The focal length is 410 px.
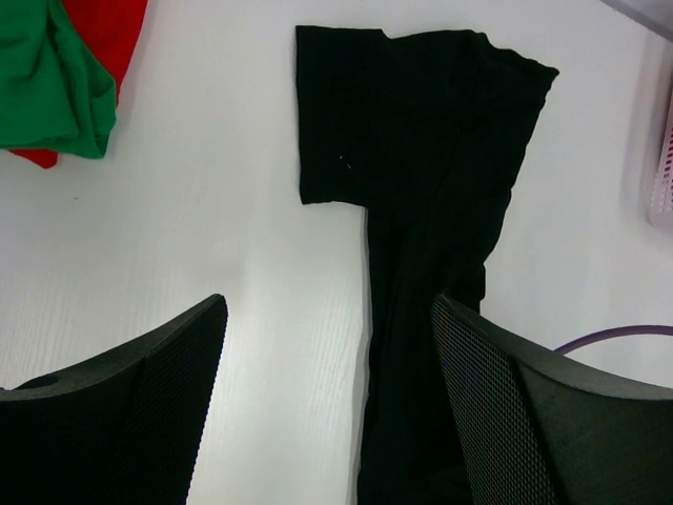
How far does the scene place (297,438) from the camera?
397 millimetres

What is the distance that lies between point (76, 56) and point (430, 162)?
32.3 cm

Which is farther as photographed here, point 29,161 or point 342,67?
point 342,67

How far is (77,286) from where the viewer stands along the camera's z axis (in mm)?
330

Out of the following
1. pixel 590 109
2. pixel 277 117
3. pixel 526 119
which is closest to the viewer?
pixel 277 117

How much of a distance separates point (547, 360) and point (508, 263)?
0.44 metres

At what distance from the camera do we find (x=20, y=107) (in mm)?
267

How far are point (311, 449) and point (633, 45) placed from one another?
2.289 ft

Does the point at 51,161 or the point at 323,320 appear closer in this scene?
the point at 51,161

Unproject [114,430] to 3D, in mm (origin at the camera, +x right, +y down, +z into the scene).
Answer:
(-40, 32, 73)

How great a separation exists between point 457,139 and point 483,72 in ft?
0.27

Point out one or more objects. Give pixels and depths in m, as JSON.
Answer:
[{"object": "green shirt", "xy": [52, 84], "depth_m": 0.282}, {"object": "red shirt", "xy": [105, 26], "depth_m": 0.316}]

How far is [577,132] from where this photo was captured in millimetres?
546

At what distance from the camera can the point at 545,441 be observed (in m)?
0.07

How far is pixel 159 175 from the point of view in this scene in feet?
1.16

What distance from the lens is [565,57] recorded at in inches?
21.23

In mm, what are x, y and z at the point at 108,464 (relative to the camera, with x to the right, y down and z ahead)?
(-40, 37, 72)

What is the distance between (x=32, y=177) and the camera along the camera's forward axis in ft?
1.05
